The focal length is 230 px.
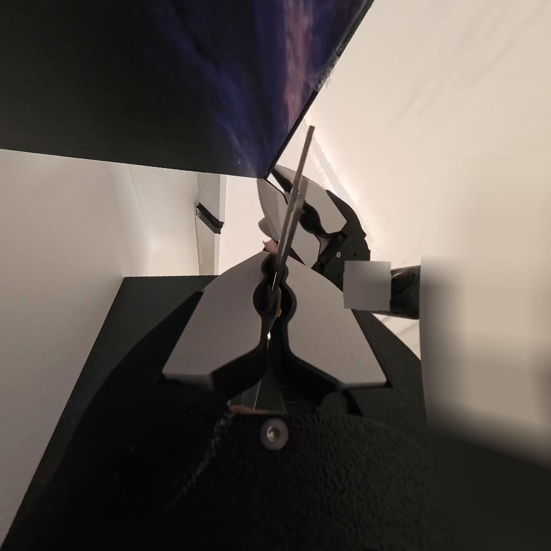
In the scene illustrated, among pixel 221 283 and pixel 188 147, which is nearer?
pixel 221 283

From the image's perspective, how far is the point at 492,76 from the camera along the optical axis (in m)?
0.470

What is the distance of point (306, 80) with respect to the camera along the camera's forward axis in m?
0.088

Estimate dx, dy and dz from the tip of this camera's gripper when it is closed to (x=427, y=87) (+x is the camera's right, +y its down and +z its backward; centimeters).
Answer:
(31.0, -37.0, -32.7)

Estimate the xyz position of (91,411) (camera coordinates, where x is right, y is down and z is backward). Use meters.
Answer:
(-0.044, 0.033, -0.056)

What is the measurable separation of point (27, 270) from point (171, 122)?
0.230m

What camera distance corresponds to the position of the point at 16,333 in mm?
211

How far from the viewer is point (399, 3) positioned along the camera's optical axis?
14.41 inches

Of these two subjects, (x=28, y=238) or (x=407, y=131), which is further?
(x=407, y=131)

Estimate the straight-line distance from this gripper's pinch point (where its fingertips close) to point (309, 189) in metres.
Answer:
0.100

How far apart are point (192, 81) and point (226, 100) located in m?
0.015

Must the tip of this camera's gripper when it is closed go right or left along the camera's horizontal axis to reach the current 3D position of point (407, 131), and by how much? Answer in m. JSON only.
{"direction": "right", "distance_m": 0.309}

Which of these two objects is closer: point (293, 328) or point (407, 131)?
point (293, 328)

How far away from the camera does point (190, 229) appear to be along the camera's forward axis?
2.225ft

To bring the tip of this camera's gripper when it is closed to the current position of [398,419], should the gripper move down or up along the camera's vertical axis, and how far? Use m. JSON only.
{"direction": "down", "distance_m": 0.046}

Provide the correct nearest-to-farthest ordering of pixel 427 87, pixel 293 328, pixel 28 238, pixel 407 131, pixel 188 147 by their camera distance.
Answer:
pixel 293 328
pixel 188 147
pixel 28 238
pixel 427 87
pixel 407 131

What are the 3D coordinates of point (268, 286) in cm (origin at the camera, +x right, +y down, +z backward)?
(-0.3, 0.6, -11.9)

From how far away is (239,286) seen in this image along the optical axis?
9.8 cm

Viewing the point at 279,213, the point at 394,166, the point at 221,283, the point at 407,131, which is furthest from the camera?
the point at 394,166

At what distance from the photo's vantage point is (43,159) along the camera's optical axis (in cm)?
24.9

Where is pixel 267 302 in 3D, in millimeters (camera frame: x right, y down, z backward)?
(-4, 13, -110)

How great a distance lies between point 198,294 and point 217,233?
1.783ft

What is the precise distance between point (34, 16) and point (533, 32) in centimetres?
74.4

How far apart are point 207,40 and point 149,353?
9.9cm

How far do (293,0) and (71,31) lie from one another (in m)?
0.067

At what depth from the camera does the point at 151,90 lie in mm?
94

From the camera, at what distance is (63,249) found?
27.9cm
